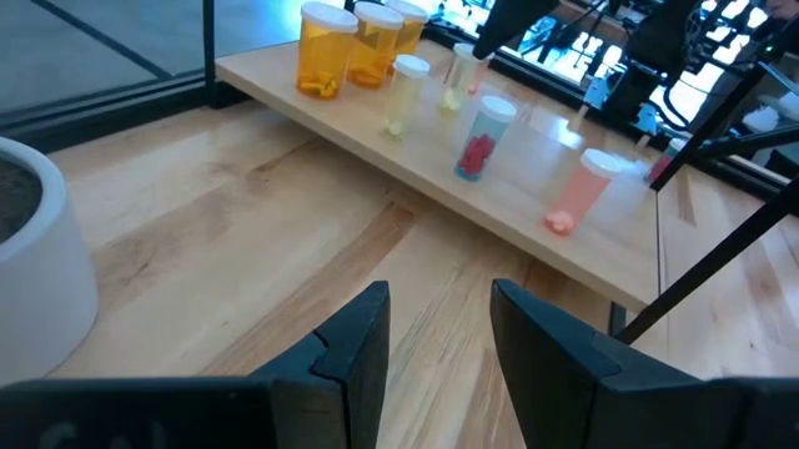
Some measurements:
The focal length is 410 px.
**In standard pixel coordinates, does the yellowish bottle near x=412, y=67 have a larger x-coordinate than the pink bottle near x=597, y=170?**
no

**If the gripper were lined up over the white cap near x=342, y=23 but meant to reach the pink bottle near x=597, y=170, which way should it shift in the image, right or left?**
right

